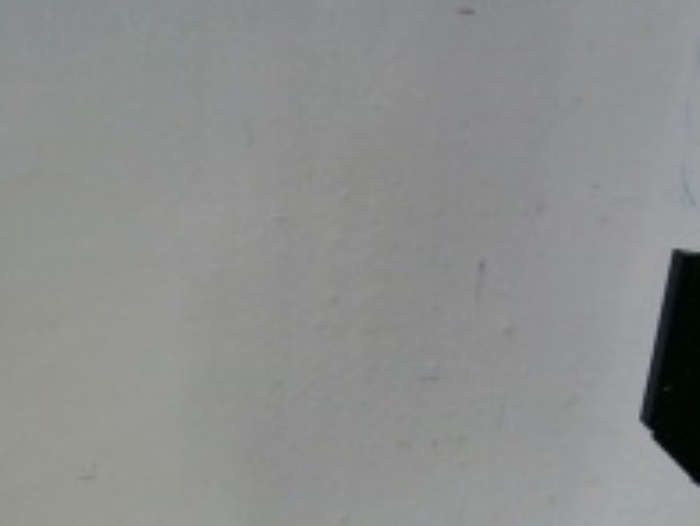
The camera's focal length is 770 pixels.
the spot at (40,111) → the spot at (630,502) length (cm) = 26.1
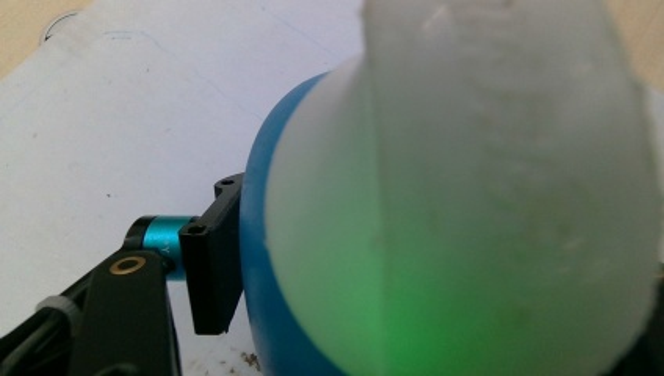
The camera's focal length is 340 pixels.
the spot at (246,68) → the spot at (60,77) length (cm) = 13.5
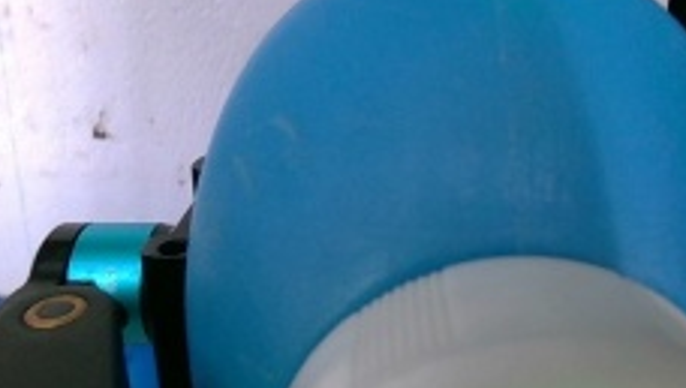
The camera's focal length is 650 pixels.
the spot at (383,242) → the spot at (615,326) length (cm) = 2.7
